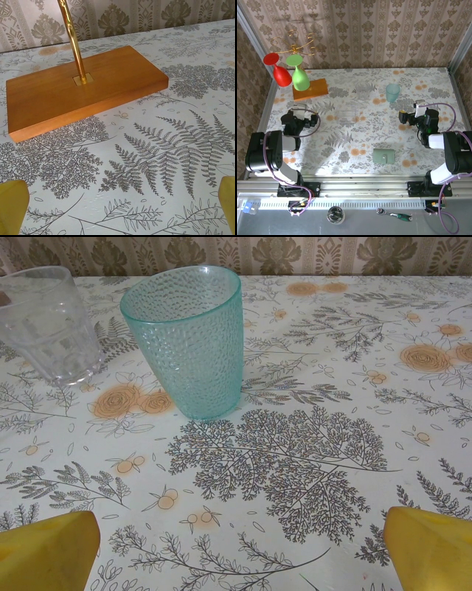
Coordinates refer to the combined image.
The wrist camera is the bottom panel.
To center the teal cup at (188, 340) on the gripper's axis, what sideways and vertical motion is required? Report lengths in cm. A rough figure will do. left by 3 cm, up by 4 cm
how far ahead along the gripper direction is the teal cup at (188, 340)
Report lengths in cm. A rough figure will do. 10 cm
